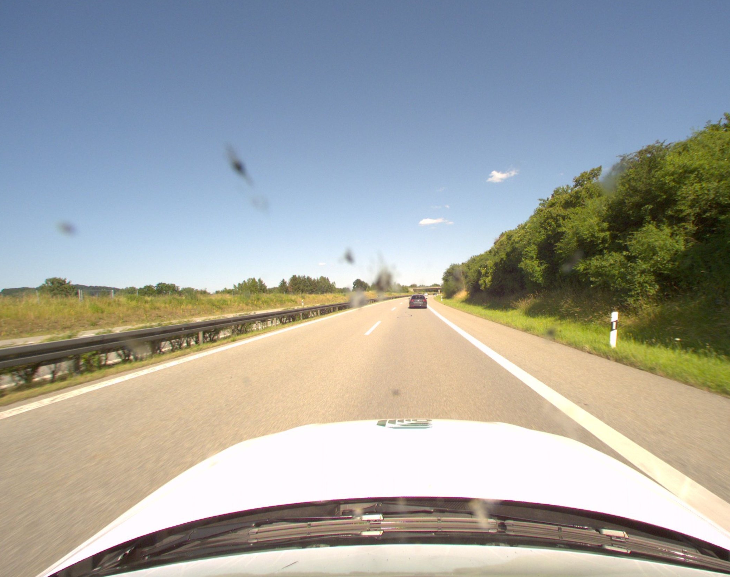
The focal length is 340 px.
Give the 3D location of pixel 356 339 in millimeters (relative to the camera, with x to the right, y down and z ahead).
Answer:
(-235, 1663, 11331)

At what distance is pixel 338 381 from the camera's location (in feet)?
19.3

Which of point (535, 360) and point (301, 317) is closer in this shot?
point (535, 360)

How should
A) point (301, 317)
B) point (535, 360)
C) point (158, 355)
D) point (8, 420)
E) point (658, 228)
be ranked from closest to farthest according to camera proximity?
point (8, 420), point (535, 360), point (158, 355), point (658, 228), point (301, 317)

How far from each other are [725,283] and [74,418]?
15.1 m

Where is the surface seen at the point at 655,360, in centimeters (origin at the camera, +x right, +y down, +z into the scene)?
(560, 137, 593)

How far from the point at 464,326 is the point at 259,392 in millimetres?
11160

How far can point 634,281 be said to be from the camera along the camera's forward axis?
38.2ft

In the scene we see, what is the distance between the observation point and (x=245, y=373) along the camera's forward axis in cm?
675

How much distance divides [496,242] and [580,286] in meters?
26.8

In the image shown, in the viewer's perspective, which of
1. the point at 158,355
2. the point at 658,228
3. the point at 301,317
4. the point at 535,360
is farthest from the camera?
the point at 301,317

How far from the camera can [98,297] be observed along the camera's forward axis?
32.9 meters

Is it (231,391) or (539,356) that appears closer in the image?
(231,391)

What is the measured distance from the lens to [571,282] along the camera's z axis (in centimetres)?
1876

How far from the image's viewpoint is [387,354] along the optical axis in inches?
328

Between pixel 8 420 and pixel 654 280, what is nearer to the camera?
pixel 8 420

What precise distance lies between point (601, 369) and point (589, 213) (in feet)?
40.4

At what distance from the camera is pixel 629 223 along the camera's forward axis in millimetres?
14478

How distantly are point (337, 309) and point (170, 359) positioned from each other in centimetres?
2278

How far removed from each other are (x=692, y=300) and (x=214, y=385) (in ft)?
45.9

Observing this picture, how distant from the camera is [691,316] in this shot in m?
9.27

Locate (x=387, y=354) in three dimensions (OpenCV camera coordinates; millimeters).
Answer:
(598, 1627, 8421)

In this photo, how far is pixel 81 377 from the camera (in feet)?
22.2
